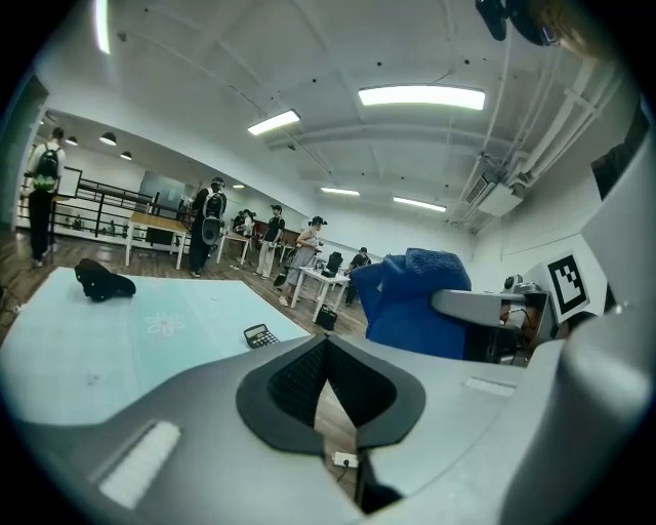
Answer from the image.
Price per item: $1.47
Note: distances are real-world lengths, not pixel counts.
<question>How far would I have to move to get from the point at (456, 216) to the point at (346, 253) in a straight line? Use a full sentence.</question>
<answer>The vector from the point at (456, 216) to the point at (346, 253) has a length of 3.58 meters.</answer>
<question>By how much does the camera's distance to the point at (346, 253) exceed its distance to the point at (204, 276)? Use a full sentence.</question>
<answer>The point at (346, 253) sits deeper in the scene than the point at (204, 276), by 2.88 meters.</answer>
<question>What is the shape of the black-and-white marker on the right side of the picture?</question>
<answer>Square</answer>
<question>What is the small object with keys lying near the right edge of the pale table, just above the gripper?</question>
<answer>A calculator</answer>
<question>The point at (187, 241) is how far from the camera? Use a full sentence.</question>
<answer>The point at (187, 241) has a depth from the camera of 3.20 meters.</answer>
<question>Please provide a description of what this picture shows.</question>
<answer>A wide-angle view past a dark gripper shows a pale, flower-patterned table surface in a large white room with a wooden floor, where several people stand near tables in the background.</answer>
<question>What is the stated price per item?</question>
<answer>$1.47</answer>
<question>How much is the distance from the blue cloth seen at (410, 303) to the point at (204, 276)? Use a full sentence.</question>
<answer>From the blue cloth seen at (410, 303) to the point at (204, 276) it is 3.29 meters.</answer>
